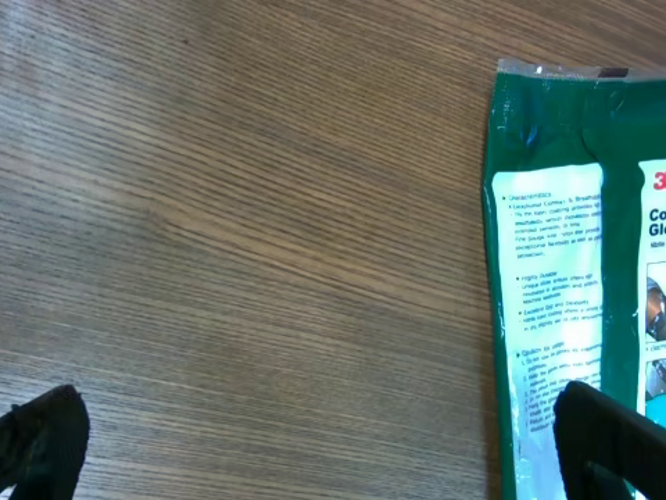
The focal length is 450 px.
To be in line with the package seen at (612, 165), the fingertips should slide 0.132 m right.
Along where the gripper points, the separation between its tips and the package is 0.128 m.
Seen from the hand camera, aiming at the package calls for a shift up.
